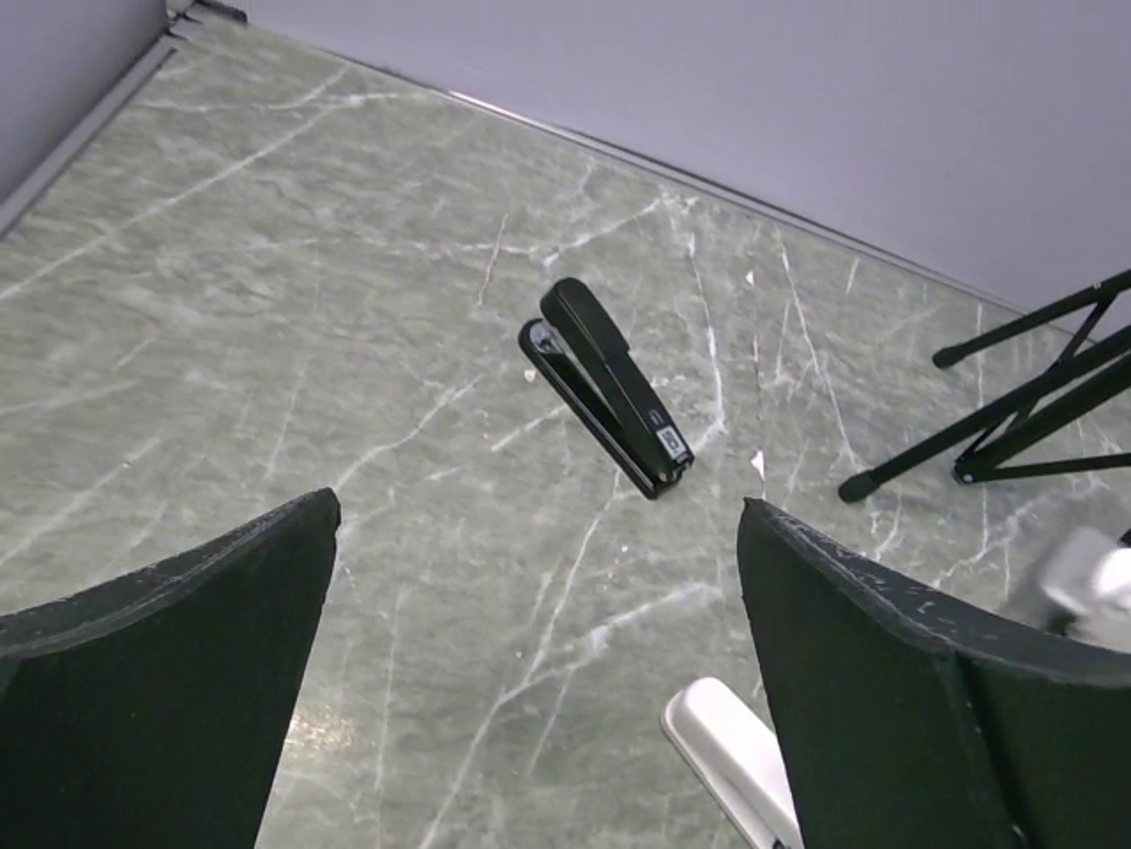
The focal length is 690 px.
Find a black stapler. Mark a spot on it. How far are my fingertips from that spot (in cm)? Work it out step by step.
Where the fingertips would meet: at (535, 511), depth: about 14.9 cm
Black stapler: at (607, 393), depth: about 44.6 cm
Ahead = object depth - fingertip depth = 44.6 - 14.9 = 29.7 cm
Right of the fingertips: about 3.4 cm
Down from the fingertips: about -4.0 cm
Total distance = sqrt(ahead^2 + right^2 + down^2) = sqrt(29.7^2 + 3.4^2 + (-4.0)^2) = 30.2 cm
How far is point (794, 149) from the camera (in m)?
0.65
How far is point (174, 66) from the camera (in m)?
0.53
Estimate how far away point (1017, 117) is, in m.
0.60
